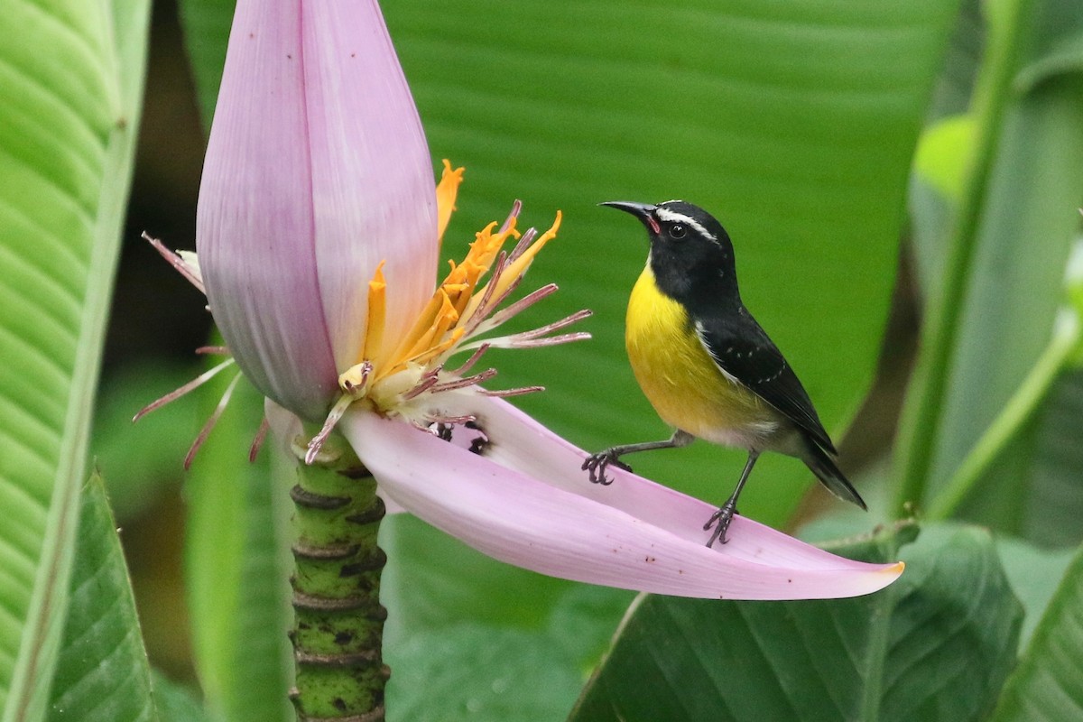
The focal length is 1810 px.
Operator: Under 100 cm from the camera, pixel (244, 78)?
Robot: Yes.
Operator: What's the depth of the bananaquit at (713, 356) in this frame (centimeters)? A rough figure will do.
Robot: 46
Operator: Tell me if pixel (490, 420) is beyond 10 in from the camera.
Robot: Yes.
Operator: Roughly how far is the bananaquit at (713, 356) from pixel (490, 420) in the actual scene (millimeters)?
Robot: 66
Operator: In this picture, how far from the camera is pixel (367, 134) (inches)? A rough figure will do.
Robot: 15
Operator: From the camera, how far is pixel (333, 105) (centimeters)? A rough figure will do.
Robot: 39
